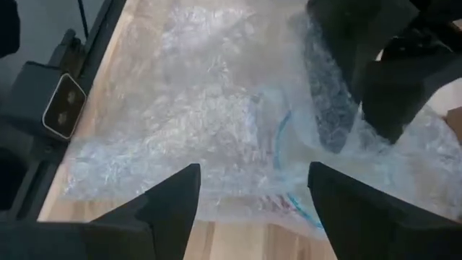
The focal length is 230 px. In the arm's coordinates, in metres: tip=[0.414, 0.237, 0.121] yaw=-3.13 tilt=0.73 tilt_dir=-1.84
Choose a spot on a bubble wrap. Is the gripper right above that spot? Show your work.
Bubble wrap: pixel (221, 87)
Where the gripper would land: (210, 191)
Gap right in the picture ≈ 0.009 m
Gap up in the picture ≈ 0.116 m
Picture right, in the arm's axes = (cos(yaw), sin(yaw)) = (cos(-3.13), sin(-3.13)) = (-1.000, -0.012)
Picture up, in the arm's axes = (-sin(yaw), cos(yaw)) = (0.012, -1.000)
Move = gap right · picture right + gap up · picture up = 0.009 · (-1.000, -0.012) + 0.116 · (0.012, -1.000) = (-0.008, -0.116) m
Goal = tip + move = (0.414, 0.237) + (-0.008, -0.116) = (0.406, 0.121) m
Distance to move = √((-0.008)² + (-0.116)²) = 0.116 m
Lined up (within 0.02 m)? 0.116 ≥ 0.02, so no
